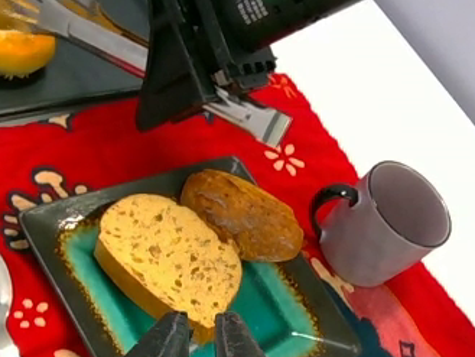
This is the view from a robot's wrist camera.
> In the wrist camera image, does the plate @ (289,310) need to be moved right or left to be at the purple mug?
right
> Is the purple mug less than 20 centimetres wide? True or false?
true
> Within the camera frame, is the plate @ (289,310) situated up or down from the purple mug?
down
